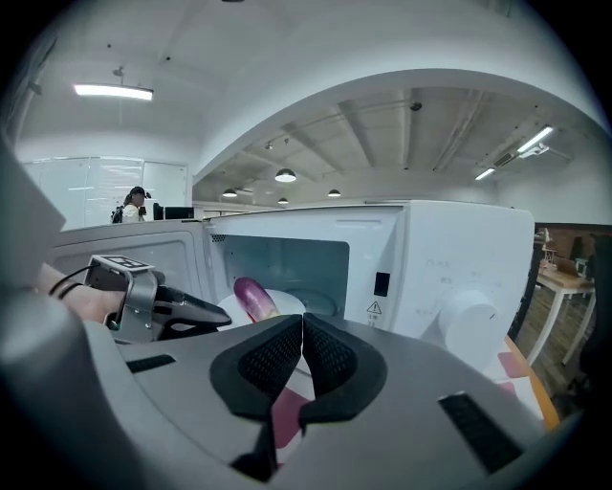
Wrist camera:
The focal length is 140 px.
Work out which of the spot at <226, 280> and the spot at <275, 149> is closer to the camera. Answer in JSON. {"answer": "spot at <226, 280>"}
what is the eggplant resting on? a white plate
the eggplant seen at <251, 295> or the spot at <207, 145> nearer to camera
Answer in JSON. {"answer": "eggplant seen at <251, 295>"}
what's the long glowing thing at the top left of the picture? a ceiling light
what is distance of the spot at <205, 211> to the camera
Answer in feet. Answer in JSON. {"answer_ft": 16.2}
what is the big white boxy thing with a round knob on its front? it's a microwave.
